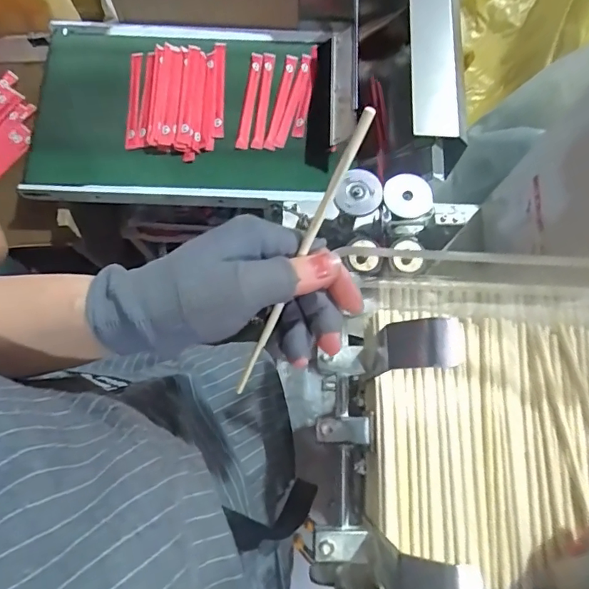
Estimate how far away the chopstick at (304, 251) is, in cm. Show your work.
Edge pixels: (373, 106), (237, 390)
Physical size: about 18.0 cm
Apparent size = sqrt((373 - 237)^2 + (390 - 106)^2) = 315 px
Focal length: about 480 px
Distance = focal length * physical size / apparent size = 480 * 18.0 / 315 = 27.4 cm
